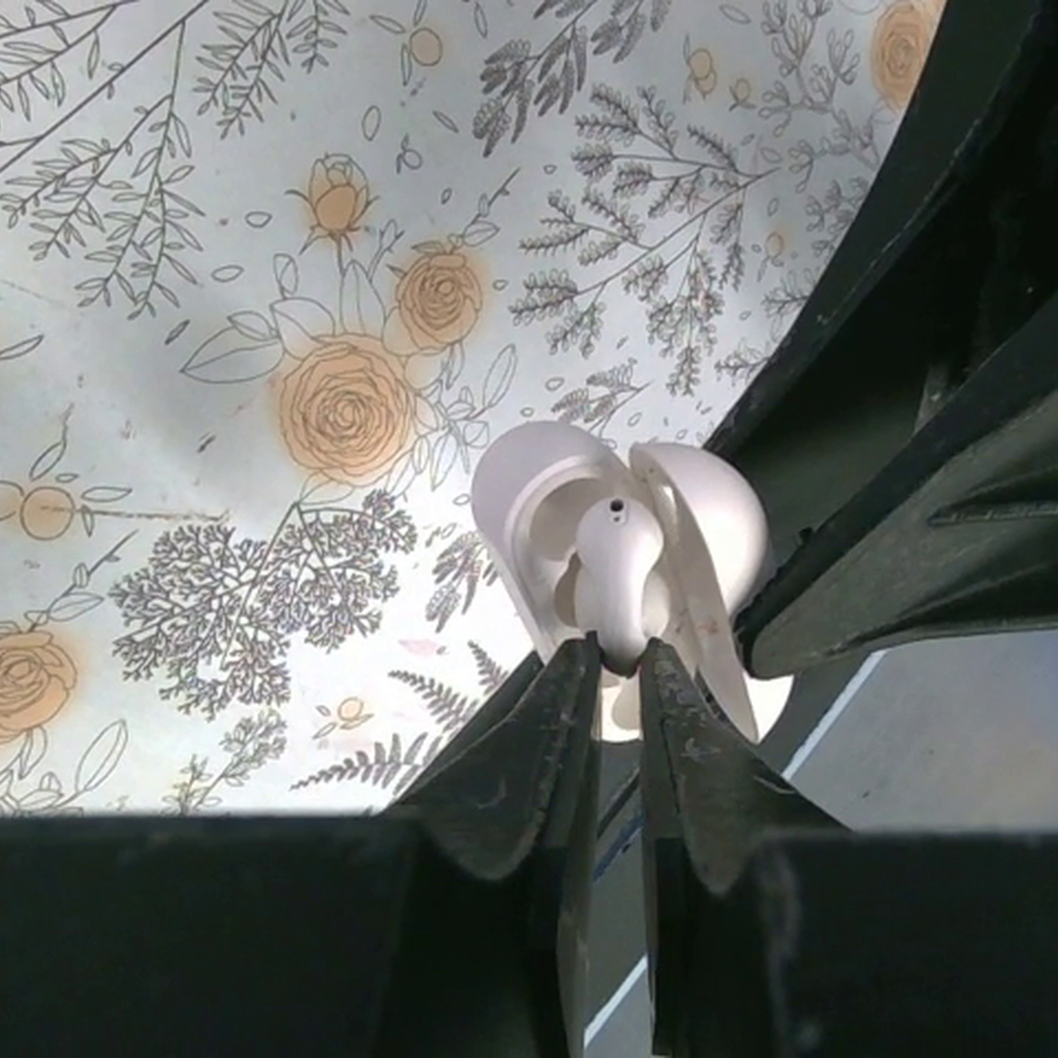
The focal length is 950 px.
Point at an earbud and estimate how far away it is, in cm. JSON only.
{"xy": [622, 596], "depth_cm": 13.8}
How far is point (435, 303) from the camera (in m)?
0.270
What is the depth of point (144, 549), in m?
0.237
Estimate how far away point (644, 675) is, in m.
0.124
